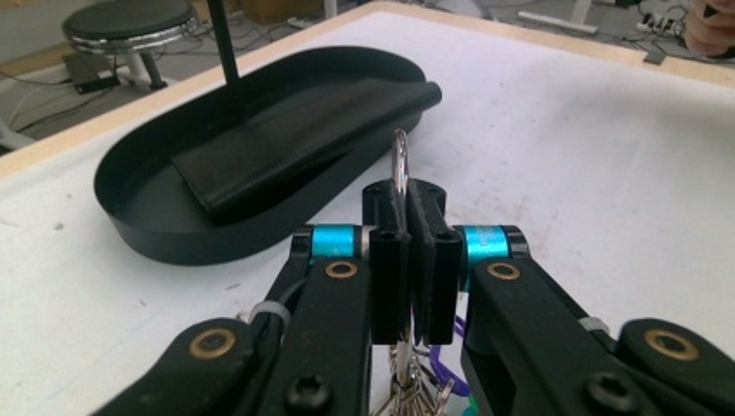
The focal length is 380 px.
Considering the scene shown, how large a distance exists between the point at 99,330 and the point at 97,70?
82.46 inches

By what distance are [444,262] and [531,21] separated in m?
2.820

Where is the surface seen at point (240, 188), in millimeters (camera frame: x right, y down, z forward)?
(-77, -12, 225)

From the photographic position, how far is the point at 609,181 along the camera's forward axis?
0.941 feet

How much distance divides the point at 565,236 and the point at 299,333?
0.771 ft

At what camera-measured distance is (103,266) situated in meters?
0.230

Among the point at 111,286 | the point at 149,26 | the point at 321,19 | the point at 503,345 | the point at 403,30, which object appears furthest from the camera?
the point at 321,19

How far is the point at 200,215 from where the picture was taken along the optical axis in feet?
0.848

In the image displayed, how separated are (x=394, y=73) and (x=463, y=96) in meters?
0.075

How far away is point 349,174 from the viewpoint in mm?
274

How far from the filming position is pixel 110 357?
0.189 meters

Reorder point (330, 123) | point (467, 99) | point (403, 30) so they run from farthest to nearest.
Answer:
point (403, 30) > point (467, 99) > point (330, 123)

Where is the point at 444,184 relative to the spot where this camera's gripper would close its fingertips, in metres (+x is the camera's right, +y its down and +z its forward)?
(0.048, -0.025, 0.170)

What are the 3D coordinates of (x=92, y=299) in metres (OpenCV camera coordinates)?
(-0.157, 0.052, 0.213)

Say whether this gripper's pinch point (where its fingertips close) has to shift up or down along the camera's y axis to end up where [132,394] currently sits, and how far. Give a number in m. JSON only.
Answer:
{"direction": "down", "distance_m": 0.017}

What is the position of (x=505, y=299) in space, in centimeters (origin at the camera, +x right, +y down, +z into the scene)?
(2.4, 1.6, 6.6)

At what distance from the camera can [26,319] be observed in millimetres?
204

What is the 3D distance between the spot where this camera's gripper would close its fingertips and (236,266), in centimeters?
14.9

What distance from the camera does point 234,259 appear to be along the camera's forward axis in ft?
0.758

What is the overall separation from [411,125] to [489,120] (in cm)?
7.8

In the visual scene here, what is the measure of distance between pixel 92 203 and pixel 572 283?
327 mm

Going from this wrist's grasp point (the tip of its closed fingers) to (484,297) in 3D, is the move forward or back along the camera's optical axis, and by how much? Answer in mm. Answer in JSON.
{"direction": "back", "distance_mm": 44}

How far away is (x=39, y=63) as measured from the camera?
1875 mm

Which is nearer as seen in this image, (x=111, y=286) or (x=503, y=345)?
(x=503, y=345)

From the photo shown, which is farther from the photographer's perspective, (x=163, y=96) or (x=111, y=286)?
(x=163, y=96)

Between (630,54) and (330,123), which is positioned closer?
(330,123)

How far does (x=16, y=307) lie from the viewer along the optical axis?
0.210 meters
